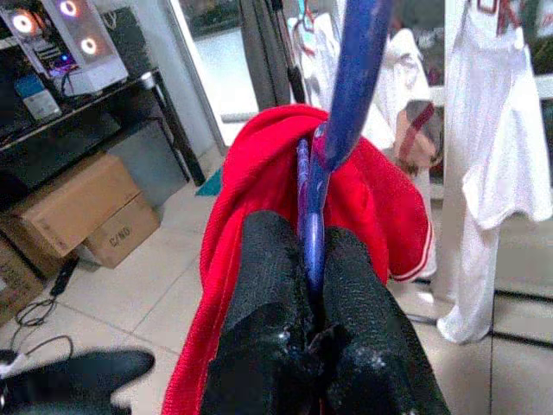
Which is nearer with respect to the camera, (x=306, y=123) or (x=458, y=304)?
(x=306, y=123)

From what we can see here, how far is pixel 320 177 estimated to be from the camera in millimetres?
76

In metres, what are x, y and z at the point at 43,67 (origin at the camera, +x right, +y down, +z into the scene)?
(-0.972, -0.566, 1.451)

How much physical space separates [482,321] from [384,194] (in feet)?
2.85

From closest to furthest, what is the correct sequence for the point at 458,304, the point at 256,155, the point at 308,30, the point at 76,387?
the point at 256,155, the point at 76,387, the point at 308,30, the point at 458,304

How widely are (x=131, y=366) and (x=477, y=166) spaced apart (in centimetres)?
58.3

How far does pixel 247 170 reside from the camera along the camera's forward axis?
0.12m

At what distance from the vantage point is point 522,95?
18.77 inches

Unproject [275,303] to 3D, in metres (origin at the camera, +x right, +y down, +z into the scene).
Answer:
(0.000, 0.018, 0.061)

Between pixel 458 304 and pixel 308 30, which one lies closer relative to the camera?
pixel 308 30

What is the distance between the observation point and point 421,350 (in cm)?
6.0

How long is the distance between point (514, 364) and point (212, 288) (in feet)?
3.21

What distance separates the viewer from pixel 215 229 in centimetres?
12.5

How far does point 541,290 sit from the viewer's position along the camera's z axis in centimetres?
94.9

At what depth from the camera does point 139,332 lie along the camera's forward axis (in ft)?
4.02

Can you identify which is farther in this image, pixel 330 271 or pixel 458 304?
pixel 458 304

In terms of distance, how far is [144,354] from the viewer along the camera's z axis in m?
0.20

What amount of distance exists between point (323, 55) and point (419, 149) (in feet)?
0.82

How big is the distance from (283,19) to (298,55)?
0.244 feet

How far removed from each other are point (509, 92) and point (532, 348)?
26.57 inches

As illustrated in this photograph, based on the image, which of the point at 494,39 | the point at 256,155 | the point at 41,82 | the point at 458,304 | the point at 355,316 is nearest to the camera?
the point at 355,316

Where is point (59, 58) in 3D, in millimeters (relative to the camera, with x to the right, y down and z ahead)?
(-920, -611, 1470)

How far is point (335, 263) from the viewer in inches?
2.88
